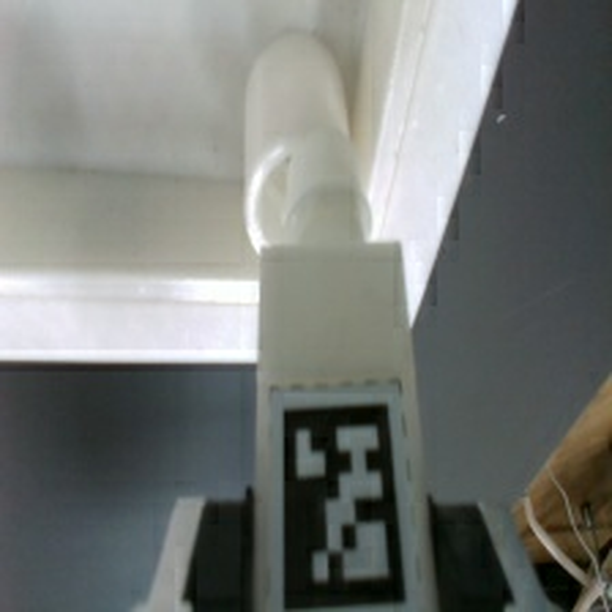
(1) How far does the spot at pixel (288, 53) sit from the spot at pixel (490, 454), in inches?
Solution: 8.8 inches
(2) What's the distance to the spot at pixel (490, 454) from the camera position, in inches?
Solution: 11.2 inches
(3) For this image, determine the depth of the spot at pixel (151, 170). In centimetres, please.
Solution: 14.7 centimetres
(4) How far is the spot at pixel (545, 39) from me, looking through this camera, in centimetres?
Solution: 14.2 centimetres
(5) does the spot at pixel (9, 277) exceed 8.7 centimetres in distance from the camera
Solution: yes
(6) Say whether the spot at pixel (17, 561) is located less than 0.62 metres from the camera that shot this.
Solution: yes
